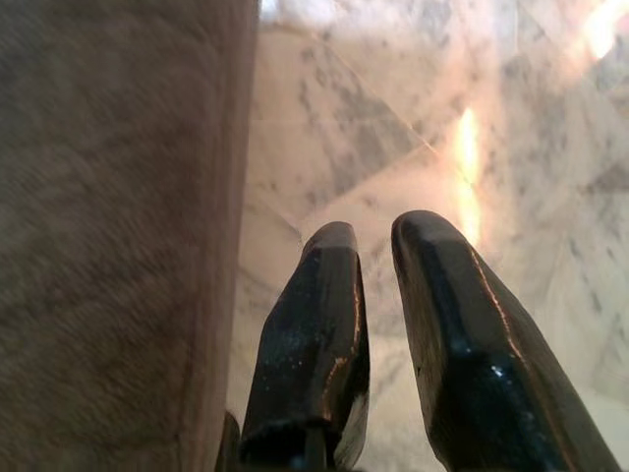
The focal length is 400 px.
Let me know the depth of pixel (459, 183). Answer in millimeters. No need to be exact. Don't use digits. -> seven hundred twenty millimetres
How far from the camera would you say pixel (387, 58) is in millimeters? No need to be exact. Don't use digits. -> seven hundred eighty-three millimetres
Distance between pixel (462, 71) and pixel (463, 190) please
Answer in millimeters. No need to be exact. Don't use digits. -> two hundred fifty-nine millimetres
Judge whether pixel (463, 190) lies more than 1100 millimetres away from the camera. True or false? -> false
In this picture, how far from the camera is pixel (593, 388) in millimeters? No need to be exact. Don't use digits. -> six hundred forty-seven millimetres
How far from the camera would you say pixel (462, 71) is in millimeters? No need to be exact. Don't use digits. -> seven hundred ninety-two millimetres
